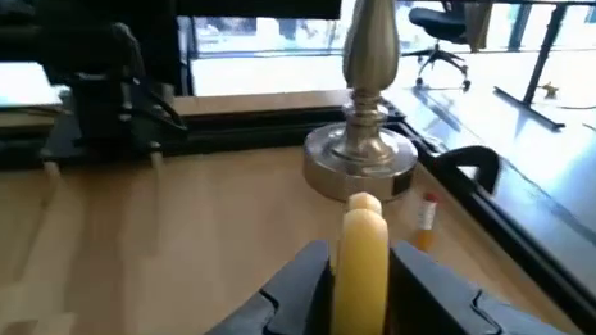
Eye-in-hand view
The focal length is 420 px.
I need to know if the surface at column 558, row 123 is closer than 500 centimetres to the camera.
yes
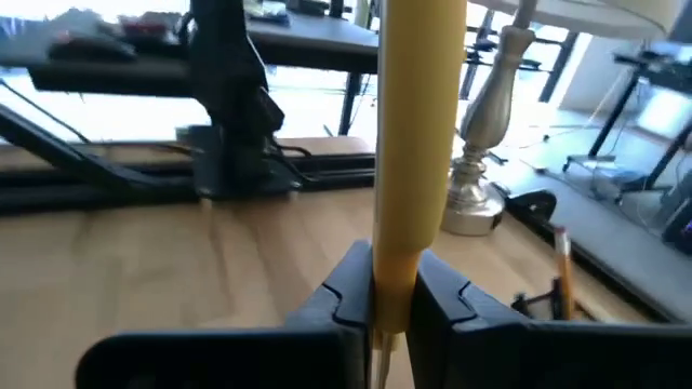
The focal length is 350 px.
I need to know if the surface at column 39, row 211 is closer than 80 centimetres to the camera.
yes
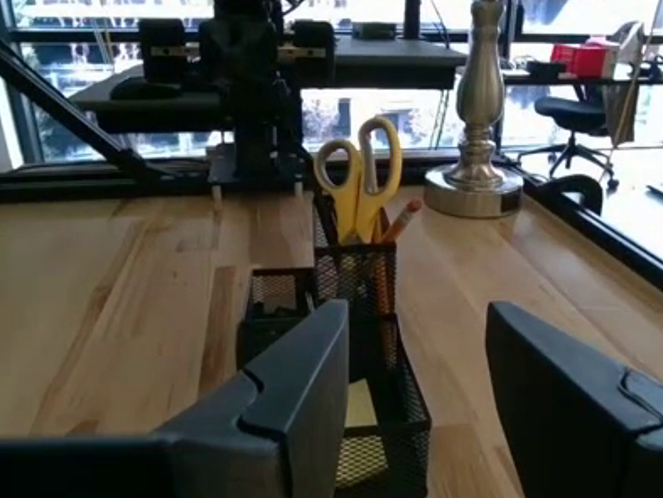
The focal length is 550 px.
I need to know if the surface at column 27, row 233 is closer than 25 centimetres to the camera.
no
